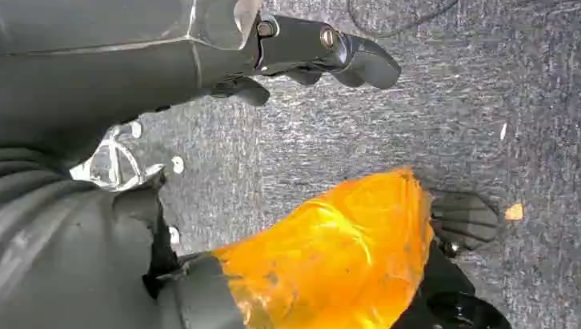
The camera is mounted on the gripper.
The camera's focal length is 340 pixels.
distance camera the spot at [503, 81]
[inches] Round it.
Around 19in.
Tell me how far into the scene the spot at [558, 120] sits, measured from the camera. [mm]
Around 439mm.
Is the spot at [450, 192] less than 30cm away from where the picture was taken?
No.
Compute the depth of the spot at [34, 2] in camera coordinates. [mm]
Around 91mm.
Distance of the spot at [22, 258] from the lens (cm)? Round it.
Around 8cm.
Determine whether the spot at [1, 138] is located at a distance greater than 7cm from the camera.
Yes.
